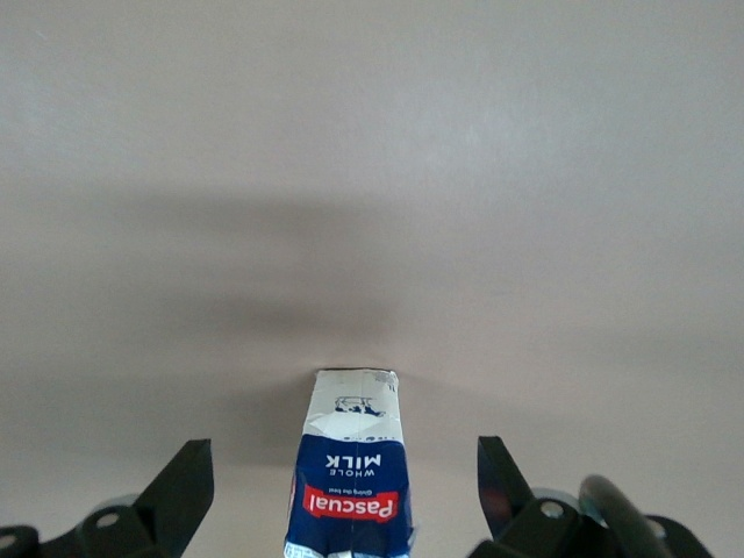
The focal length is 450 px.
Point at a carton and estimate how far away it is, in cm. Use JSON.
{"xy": [351, 466], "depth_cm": 25.3}
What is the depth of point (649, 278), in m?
0.39
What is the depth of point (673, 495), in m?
0.44
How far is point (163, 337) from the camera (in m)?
0.41
